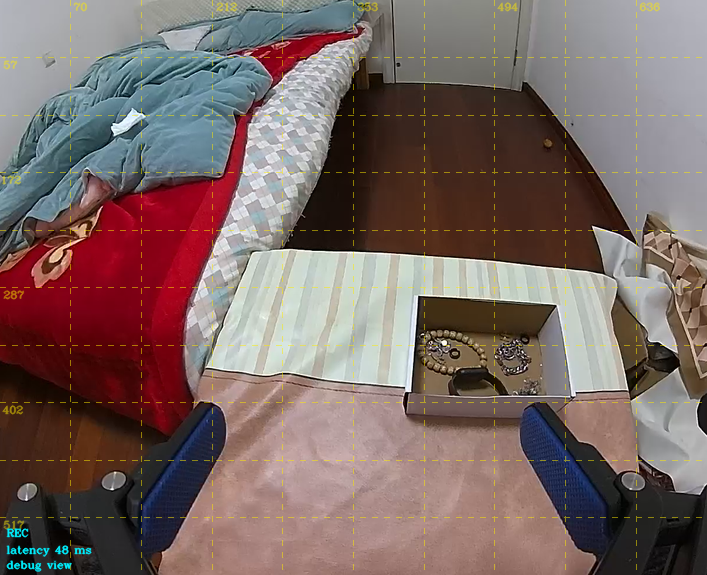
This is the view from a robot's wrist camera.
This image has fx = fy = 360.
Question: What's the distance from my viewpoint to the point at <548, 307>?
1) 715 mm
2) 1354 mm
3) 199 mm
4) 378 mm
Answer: 4)

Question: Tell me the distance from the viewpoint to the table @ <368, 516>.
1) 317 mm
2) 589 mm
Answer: 1)

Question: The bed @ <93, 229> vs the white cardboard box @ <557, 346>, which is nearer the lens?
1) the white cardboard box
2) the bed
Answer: 1)

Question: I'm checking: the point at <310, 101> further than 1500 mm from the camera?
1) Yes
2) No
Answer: 2)

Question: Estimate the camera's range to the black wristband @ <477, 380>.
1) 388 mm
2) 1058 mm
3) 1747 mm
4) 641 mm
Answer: 1)

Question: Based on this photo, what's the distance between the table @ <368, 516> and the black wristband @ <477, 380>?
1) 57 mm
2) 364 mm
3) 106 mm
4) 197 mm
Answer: 4)

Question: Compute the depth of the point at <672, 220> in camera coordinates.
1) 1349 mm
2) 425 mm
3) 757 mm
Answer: 3)

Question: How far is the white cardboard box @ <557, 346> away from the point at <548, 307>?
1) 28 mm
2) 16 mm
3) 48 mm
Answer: 3)

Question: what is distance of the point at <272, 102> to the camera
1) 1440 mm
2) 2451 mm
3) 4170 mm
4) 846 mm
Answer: 4)

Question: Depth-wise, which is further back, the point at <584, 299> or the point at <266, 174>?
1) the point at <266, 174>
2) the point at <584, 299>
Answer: 1)

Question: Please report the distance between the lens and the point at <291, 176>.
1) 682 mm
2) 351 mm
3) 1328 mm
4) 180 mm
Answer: 1)

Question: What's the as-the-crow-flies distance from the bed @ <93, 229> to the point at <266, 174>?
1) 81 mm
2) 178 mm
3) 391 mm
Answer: 3)

